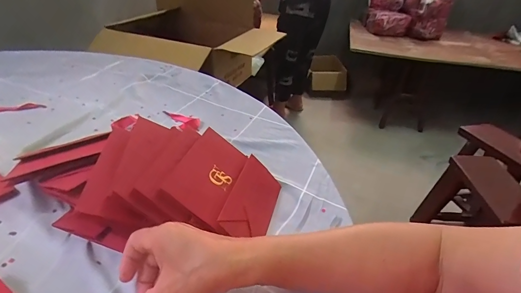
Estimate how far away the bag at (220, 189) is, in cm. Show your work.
Opposite edges: (174, 168), (267, 229)
Real size ≈ 14.3 cm
Size in the image = √((267 − 174)² + (229 − 168)²) = 111 px
Focal length ≈ 320 px
Distance = focal length × real size ÷ size in the image = 320 × 14.3 ÷ 111 = 41.2 cm
